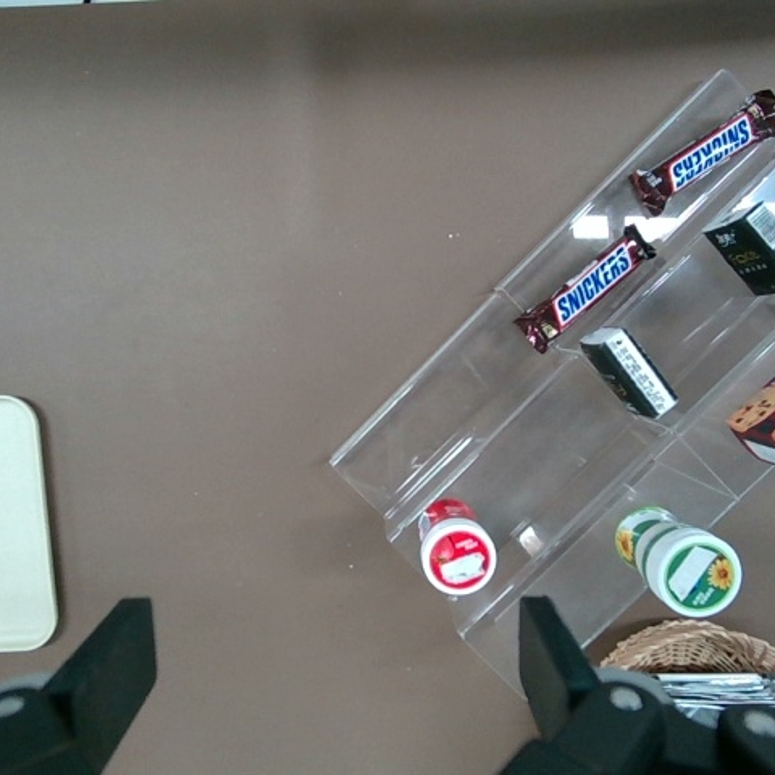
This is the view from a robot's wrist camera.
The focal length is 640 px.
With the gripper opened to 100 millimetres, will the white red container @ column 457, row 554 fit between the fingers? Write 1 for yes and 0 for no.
1
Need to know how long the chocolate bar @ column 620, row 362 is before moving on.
I'd say 75 millimetres.
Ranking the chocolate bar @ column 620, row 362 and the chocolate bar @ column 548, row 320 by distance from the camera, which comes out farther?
Probably the chocolate bar @ column 548, row 320.
